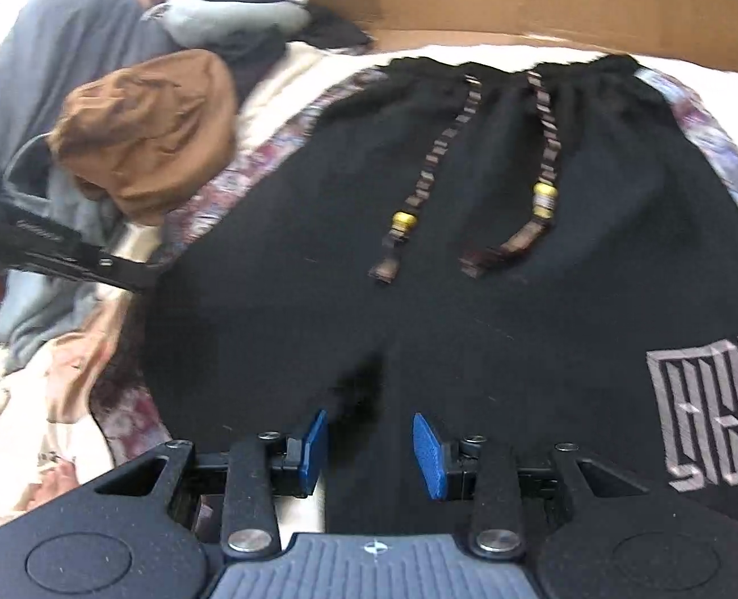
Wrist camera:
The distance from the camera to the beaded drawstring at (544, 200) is 27.1 centimeters.
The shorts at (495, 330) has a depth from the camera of 22.8 centimeters.
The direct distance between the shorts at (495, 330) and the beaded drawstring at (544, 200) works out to 10.9 centimeters.
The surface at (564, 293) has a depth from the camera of 22.6 centimeters.
